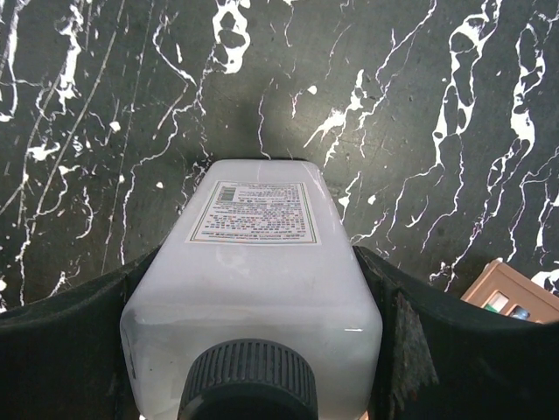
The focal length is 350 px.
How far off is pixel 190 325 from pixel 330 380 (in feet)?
0.137

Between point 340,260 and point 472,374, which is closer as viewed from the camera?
point 472,374

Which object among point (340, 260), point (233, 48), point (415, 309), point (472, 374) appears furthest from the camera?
point (233, 48)

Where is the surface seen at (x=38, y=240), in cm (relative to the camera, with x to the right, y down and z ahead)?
(-17.7, 2.2, 25.0)

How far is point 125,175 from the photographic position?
0.794 feet

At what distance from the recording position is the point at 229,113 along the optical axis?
235 mm

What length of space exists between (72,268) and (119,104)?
12.8 centimetres

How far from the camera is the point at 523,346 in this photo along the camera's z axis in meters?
0.047

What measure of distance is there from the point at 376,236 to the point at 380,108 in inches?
3.74

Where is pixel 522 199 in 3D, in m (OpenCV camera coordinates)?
(0.190, -0.008, 0.266)

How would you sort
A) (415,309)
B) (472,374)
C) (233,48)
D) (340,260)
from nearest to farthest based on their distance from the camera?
1. (472,374)
2. (415,309)
3. (340,260)
4. (233,48)

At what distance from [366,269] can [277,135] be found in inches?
5.82

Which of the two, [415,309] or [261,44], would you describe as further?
[261,44]

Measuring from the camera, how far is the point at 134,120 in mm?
232

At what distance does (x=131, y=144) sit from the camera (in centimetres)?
23.7

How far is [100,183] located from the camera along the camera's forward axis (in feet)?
0.795

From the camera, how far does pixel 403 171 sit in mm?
254

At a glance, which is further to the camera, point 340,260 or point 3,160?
point 3,160

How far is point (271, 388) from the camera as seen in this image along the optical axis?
7.5cm

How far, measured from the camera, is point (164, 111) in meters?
0.232

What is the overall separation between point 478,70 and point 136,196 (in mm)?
257

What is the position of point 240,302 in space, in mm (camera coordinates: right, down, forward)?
(-11, 25, 93)

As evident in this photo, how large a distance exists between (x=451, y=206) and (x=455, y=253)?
40 millimetres
